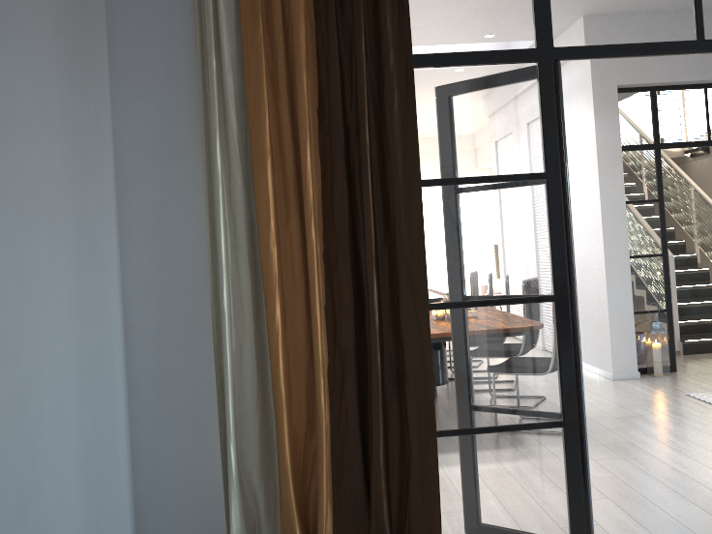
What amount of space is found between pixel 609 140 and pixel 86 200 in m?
6.06

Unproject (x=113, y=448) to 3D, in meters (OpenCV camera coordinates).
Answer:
(-0.84, 0.63, 3.00)

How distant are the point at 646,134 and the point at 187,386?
6.09m

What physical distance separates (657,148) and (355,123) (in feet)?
18.5

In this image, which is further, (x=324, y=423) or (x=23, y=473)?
(x=324, y=423)

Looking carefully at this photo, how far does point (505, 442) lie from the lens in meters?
3.59

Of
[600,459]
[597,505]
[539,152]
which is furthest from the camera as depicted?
[600,459]

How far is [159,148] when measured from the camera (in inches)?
128

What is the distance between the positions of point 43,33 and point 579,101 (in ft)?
21.6

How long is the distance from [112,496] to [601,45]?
2.60 meters

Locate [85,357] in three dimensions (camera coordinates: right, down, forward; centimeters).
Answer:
(-84, 28, 269)

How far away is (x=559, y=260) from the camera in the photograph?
358 cm

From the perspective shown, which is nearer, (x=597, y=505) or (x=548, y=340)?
(x=548, y=340)

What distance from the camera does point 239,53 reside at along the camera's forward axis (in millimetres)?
3237

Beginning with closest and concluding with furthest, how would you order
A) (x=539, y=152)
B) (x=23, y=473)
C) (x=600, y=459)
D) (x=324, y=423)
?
(x=23, y=473) → (x=324, y=423) → (x=539, y=152) → (x=600, y=459)

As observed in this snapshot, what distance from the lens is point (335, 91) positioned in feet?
10.5

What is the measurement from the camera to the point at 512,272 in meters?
3.58

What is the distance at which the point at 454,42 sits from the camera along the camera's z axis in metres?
3.54

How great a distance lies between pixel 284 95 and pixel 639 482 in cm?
295

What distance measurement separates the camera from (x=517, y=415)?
3590mm

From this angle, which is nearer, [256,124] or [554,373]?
[256,124]

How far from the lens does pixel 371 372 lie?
3167 mm

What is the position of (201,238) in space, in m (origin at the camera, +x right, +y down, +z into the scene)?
(-0.59, -0.11, 3.28)
